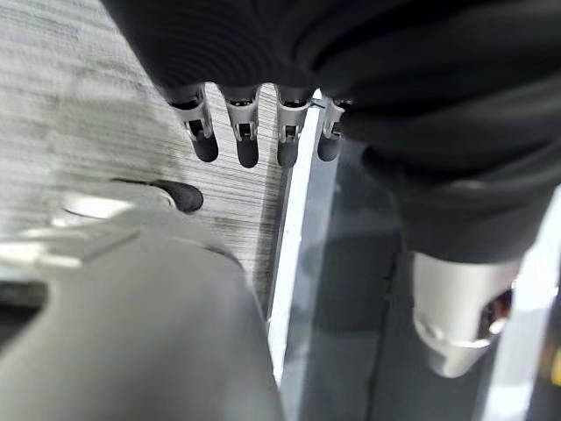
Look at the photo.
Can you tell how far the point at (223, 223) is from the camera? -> approximately 0.630 m
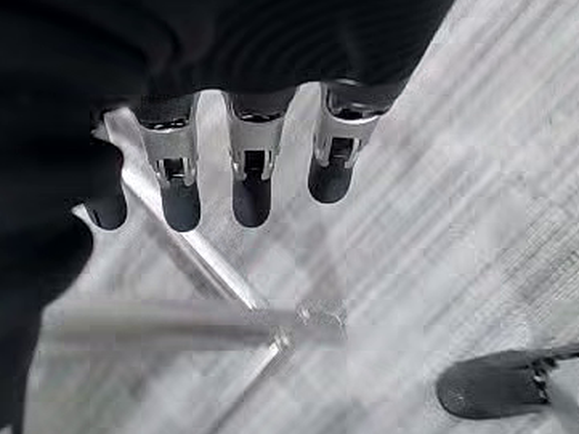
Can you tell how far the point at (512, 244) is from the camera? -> approximately 0.594 m
